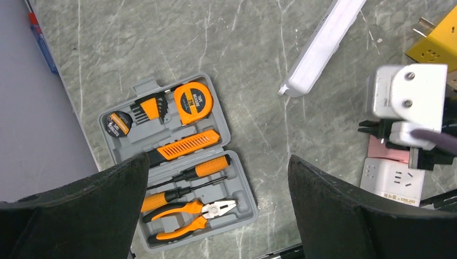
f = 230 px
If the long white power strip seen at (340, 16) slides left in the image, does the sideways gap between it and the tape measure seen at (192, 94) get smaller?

yes

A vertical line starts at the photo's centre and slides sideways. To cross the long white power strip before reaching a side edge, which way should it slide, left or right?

right

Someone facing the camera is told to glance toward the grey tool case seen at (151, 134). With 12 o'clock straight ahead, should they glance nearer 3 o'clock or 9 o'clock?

3 o'clock

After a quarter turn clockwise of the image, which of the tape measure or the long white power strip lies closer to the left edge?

the tape measure

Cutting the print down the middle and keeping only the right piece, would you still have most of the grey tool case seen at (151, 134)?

no

